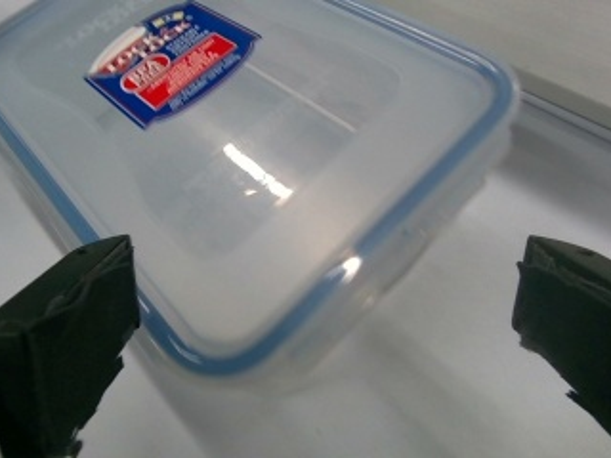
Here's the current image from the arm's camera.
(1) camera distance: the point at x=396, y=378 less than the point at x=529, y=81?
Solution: Yes
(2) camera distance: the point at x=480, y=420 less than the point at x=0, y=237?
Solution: Yes
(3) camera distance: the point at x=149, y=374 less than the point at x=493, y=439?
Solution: No
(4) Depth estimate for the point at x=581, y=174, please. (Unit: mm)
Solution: Roughly 176 millimeters.
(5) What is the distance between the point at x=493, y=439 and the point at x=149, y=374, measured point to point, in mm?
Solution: 126 millimeters
